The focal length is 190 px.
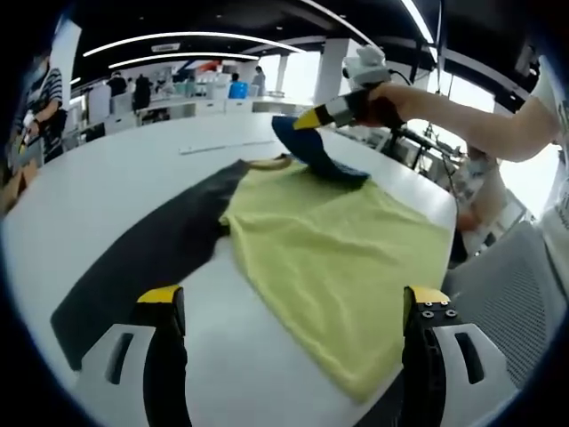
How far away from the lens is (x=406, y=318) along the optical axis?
82mm

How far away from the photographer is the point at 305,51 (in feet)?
13.270

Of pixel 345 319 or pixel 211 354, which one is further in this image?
pixel 345 319

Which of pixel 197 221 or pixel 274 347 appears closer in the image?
pixel 274 347

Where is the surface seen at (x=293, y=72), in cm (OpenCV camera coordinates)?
(3.6, -414.4, 458.2)

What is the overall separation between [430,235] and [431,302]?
291 millimetres

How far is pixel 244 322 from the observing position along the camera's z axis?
148mm

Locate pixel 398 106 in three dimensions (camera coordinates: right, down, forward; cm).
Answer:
(16.8, -16.5, 23.1)

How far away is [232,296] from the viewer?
165 mm

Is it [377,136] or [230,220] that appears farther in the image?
[377,136]

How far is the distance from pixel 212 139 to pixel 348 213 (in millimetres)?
469

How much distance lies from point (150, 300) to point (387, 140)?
2.419 m

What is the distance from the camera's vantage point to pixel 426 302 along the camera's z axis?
0.248ft

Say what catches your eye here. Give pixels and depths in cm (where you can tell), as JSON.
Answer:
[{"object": "garment", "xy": [347, 240], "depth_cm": 25.1}, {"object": "dark template", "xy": [147, 258], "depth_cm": 16.5}, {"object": "table", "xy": [116, 173]}]

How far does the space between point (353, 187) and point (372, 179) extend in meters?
0.108

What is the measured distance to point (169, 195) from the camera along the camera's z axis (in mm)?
272

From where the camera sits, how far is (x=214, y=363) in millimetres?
111

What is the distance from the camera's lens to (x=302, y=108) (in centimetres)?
285.8
